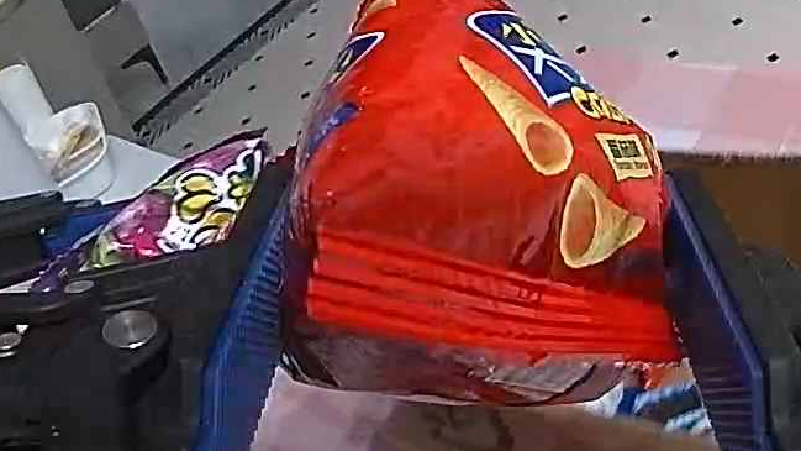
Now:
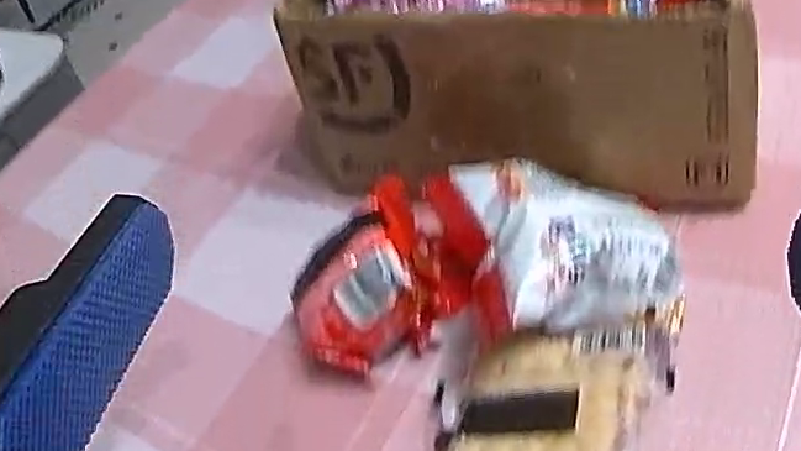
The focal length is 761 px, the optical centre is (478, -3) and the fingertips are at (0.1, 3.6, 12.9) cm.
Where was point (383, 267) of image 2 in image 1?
out of view
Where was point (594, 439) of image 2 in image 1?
out of view
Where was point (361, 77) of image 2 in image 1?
[466, 421]
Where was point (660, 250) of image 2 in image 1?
out of view
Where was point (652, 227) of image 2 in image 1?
out of view
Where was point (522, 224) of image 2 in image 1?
out of view
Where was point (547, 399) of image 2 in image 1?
out of view
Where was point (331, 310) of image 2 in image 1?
out of view
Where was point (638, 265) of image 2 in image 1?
out of view
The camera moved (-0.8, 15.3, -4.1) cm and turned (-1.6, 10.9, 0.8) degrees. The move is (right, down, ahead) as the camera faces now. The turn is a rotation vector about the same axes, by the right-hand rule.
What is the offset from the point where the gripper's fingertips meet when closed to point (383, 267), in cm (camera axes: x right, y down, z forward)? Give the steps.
Same point in image 1: out of view, so can't triangulate
Estimated depth ≈ 30.1 cm
Right of the camera ≈ -4.0 cm
Down from the camera ≈ 11.2 cm
Offset = (right, down, depth) - fingertips = (-4.0, 11.2, 30.1) - (0.1, 3.6, 12.9) = (-4.1, 7.6, 17.2) cm
Between the fingers? no
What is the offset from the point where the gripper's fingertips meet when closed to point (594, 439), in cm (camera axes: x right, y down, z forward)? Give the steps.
Same point in image 1: out of view, so can't triangulate
Estimated depth ≈ 22.5 cm
Right of the camera ≈ 3.9 cm
Down from the camera ≈ 15.0 cm
Offset = (right, down, depth) - fingertips = (3.9, 15.0, 22.5) - (0.1, 3.6, 12.9) = (3.8, 11.4, 9.6) cm
Between the fingers? no
